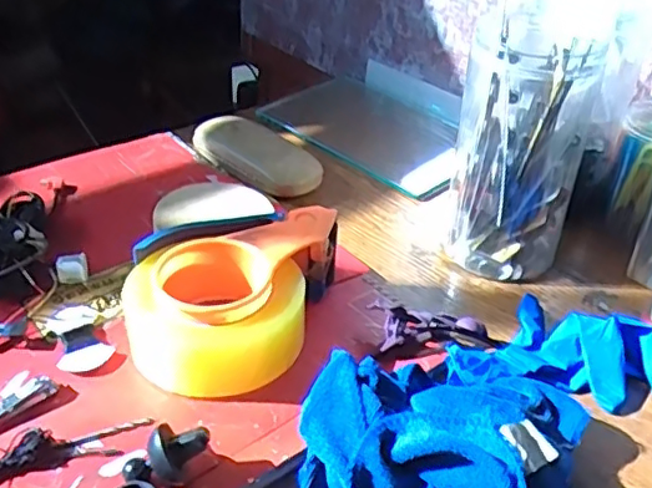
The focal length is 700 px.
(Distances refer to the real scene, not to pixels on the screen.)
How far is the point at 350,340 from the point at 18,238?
0.256m

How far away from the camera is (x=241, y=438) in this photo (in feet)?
1.401

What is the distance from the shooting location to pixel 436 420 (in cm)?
37.7

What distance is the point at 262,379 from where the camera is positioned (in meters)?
0.462

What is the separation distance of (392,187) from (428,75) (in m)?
0.193

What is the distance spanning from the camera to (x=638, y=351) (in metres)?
0.504

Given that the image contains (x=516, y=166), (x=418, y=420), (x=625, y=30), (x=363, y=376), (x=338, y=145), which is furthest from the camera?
(x=338, y=145)

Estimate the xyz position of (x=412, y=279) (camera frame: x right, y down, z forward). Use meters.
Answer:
(0.072, 0.030, 0.591)

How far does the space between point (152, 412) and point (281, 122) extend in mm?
439

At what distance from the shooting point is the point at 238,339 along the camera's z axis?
0.452 meters

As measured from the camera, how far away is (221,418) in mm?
436

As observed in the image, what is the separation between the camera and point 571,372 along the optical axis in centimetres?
50.1

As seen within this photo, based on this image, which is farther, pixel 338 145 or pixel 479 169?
pixel 338 145

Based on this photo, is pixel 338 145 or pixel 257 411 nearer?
pixel 257 411

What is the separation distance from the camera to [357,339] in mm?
503

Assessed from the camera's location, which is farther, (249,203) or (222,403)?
(249,203)

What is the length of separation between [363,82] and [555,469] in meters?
0.626

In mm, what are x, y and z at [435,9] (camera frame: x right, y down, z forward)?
(123, -263, 787)

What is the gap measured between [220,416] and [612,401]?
0.871 feet

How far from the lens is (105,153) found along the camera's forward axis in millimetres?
698

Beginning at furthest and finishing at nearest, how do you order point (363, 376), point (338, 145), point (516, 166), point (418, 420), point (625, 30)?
point (338, 145)
point (625, 30)
point (516, 166)
point (363, 376)
point (418, 420)

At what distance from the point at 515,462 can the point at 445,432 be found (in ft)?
0.121

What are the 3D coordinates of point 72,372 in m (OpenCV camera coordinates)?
(-0.168, 0.086, 0.460)
